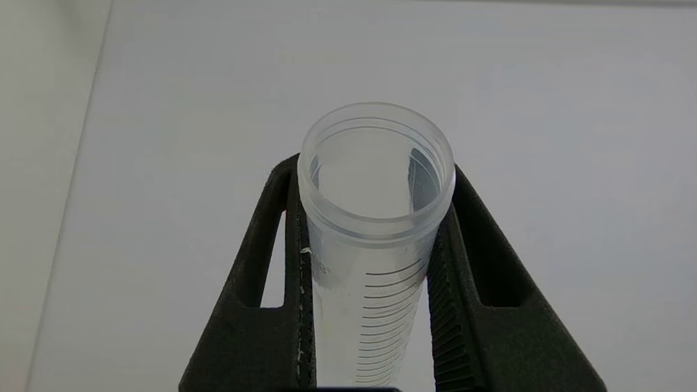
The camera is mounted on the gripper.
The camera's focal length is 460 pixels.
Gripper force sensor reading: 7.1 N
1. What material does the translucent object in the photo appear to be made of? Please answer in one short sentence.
It appears to be made of plastic.
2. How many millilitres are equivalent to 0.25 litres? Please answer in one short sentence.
A volume of 0.25 litres is equivalent to 250 millilitres.
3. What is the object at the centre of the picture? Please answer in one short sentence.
It is a clear, open-topped tube with graduation marks.
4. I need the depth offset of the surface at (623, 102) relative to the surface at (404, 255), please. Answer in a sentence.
Along the depth axis, the surface at (623, 102) lies beyond the surface at (404, 255) by 23.0 cm.
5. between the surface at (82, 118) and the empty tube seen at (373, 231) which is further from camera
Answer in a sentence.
From the camera's viewpoint, the farther of the surface at (82, 118) and the empty tube seen at (373, 231) is the surface at (82, 118).
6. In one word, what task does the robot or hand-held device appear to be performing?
Gripping
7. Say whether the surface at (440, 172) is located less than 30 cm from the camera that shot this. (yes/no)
yes
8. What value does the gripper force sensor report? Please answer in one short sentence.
The gripper force sensor reports 7.1 N.
